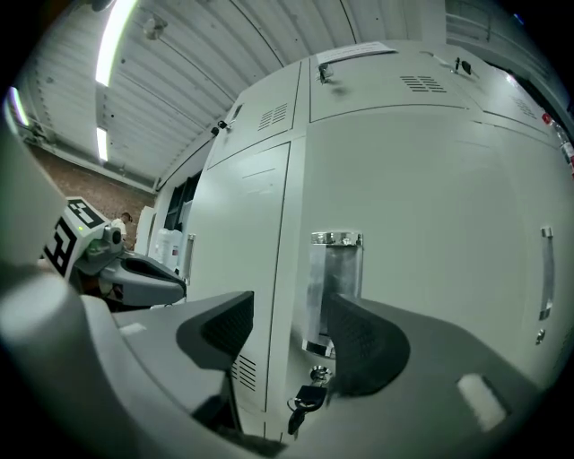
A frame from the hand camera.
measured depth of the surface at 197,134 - 170 cm.
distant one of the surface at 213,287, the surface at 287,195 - The surface at 213,287.
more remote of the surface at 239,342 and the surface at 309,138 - The surface at 309,138.
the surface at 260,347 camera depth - 13 cm.
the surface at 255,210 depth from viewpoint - 19 cm.
